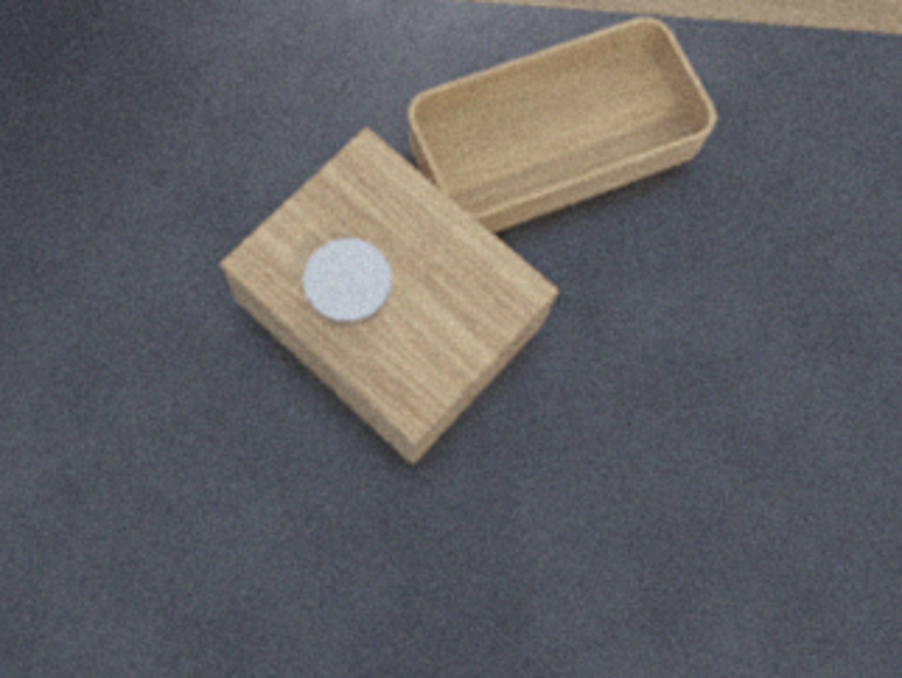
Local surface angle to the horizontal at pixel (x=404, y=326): 0°
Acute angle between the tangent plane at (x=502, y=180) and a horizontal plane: 0°
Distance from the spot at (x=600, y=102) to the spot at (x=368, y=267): 0.257 meters
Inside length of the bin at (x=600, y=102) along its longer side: 0.202 meters
